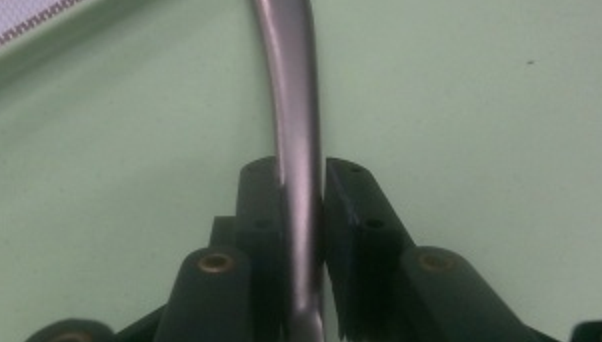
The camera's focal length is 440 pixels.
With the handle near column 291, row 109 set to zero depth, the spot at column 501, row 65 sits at 54 millimeters.
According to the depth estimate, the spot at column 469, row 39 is 155 millimeters from the camera.
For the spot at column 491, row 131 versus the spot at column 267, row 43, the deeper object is the spot at column 491, row 131.
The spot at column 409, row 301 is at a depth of 68 millimeters.
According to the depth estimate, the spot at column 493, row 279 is 137 millimeters from the camera.
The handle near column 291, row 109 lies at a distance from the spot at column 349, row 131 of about 39 millimeters.
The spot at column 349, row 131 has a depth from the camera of 136 millimeters.
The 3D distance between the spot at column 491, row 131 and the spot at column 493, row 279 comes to 47 millimeters.
